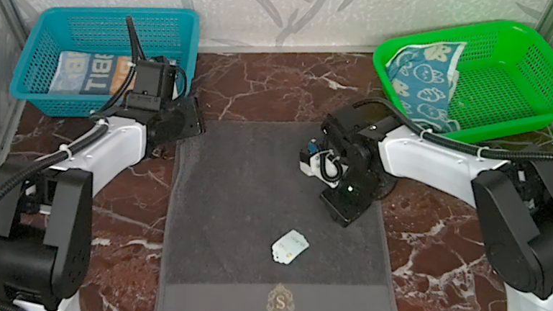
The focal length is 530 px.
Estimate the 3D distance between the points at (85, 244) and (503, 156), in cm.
45.2
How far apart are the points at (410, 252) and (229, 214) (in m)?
0.327
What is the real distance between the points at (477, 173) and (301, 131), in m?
0.533
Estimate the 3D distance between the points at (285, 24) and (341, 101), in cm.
23.1
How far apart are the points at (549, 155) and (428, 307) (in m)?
0.418
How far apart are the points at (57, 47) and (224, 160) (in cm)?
48.4
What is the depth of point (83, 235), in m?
0.532
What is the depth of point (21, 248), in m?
0.515
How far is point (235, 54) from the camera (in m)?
1.238
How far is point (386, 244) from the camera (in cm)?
92.7
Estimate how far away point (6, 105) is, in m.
1.186
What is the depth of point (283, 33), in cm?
124.9
